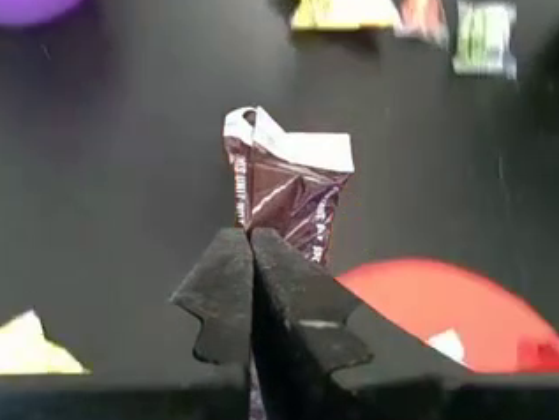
In this image, the depth of the dark brown candy located at (293, 184) is roughly 4.9 inches.
Of pixel (20, 221) and pixel (328, 90), the one sitting further away is pixel (328, 90).
In this image, the depth of pixel (281, 193) is roughly 4.9 inches.
From the viewpoint of this photo, pixel (380, 246) is 12.8 inches away.
Relative to the camera, pixel (420, 313) sits at a depth of 11.2 inches.
Pixel (388, 256) has a depth from the camera of 12.8 inches.
Relative to the camera, pixel (157, 223) sits at a depth of 12.3 inches.
